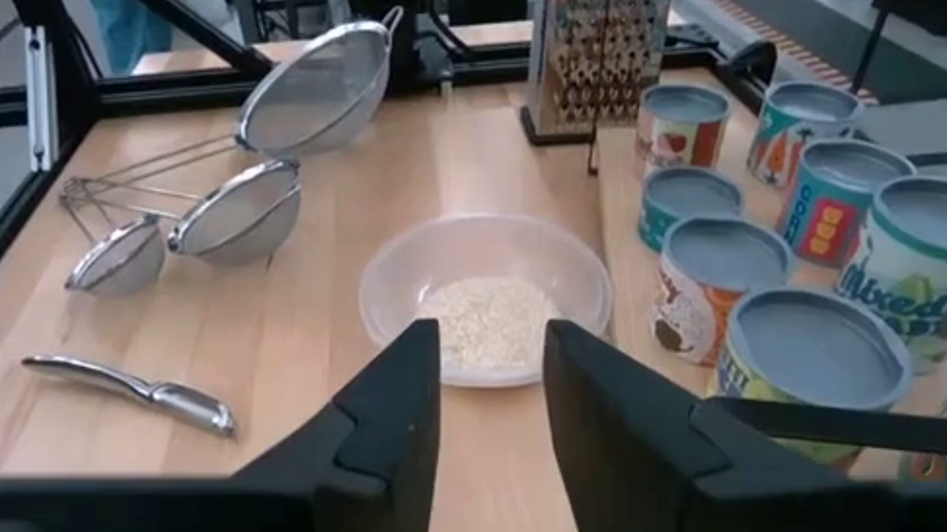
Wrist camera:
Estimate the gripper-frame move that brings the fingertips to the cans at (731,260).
Move 14.3 cm right, 6.5 cm down and 21.4 cm forward.
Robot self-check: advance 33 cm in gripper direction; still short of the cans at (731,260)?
No.
